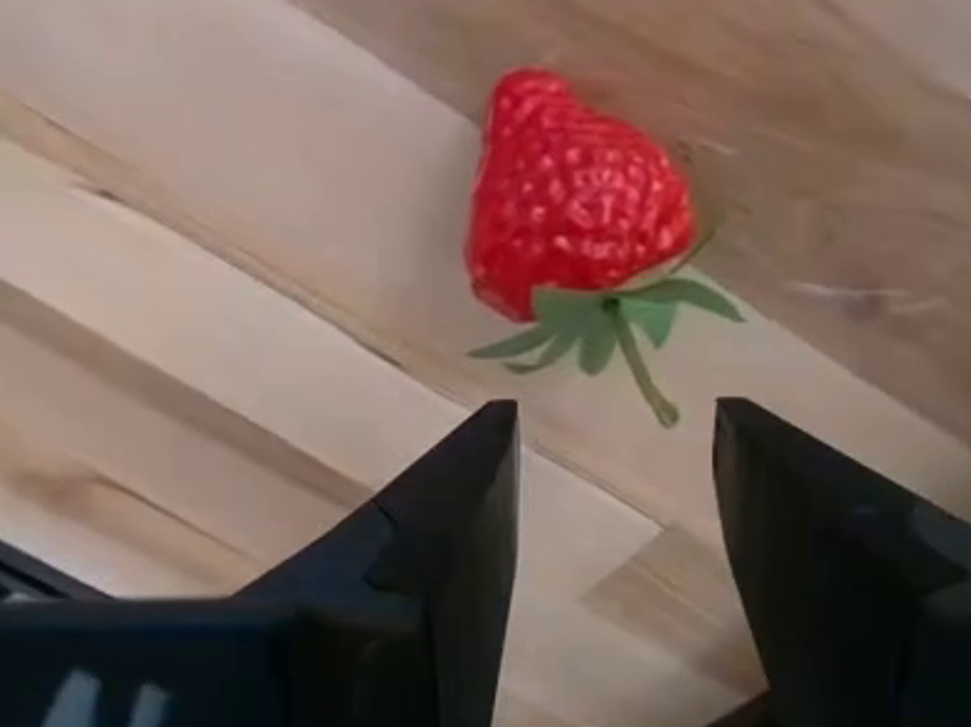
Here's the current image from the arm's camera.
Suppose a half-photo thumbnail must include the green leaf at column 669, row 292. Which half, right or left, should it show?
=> Right
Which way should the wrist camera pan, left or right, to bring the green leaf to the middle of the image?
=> Right
